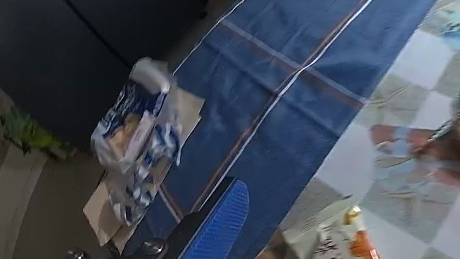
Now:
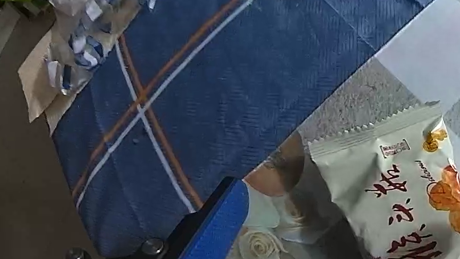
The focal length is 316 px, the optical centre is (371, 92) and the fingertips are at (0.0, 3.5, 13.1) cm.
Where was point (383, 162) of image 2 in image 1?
[323, 236]
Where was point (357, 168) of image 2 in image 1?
[309, 241]
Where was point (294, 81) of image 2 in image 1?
[271, 200]
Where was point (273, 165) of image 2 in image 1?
[269, 249]
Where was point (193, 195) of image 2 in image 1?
out of view
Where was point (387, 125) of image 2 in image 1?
[323, 215]
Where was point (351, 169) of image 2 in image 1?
[307, 243]
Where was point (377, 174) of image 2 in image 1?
[320, 243]
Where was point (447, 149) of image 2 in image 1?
[359, 221]
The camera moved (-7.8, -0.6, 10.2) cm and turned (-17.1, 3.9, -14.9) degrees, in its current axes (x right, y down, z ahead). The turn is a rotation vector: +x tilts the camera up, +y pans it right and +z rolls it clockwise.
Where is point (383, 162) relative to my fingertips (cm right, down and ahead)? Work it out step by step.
Same point in image 1: (323, 236)
Lens distortion: too large to triangulate
Depth ≈ 13.9 cm
Right of the camera = (x - centre x) × depth / focal length = (383 - 371) × 13.9 / 316 = 0.5 cm
Down from the camera = (y - centre y) × depth / focal length = (162 - 92) × 13.9 / 316 = 3.1 cm
Offset = (right, down, depth) - fingertips = (0.5, 3.1, 13.9) - (0.0, 3.5, 13.1) = (0.5, -0.4, 0.8) cm
If I closed now, would that point be between the fingertips? maybe
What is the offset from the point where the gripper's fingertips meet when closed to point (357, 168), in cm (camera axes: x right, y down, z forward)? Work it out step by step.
Same point in image 1: (309, 241)
Lens distortion: too large to triangulate
Depth ≈ 14.1 cm
Right of the camera = (x - centre x) × depth / focal length = (357 - 371) × 14.1 / 316 = -0.6 cm
Down from the camera = (y - centre y) × depth / focal length = (168 - 92) × 14.1 / 316 = 3.4 cm
Offset = (right, down, depth) - fingertips = (-0.6, 3.4, 14.1) - (0.0, 3.5, 13.1) = (-0.6, -0.1, 1.0) cm
If I closed now, would that point be between the fingertips? maybe
